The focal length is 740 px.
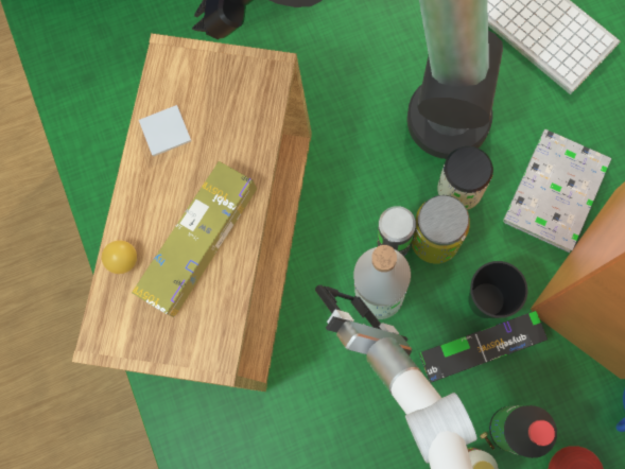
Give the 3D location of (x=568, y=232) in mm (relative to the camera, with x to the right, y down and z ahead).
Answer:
(407, -2, 1149)

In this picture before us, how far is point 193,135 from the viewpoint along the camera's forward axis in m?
0.942

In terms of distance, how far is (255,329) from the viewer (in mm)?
1154

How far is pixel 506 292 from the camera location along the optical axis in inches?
44.32

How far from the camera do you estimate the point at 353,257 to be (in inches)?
46.53

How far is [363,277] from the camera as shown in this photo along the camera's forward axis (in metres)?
0.959

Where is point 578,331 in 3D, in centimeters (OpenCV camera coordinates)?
(38.7, 14.1, 104.9)

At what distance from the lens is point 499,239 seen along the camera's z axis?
117.2 cm

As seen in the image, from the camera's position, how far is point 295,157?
1.214 metres

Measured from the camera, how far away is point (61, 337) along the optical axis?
1.856m

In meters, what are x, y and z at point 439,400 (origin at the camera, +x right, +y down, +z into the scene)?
(0.134, 0.175, 0.773)

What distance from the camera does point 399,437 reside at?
111.3 centimetres

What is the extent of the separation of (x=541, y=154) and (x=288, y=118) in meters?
0.416

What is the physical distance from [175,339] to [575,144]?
71.5 cm
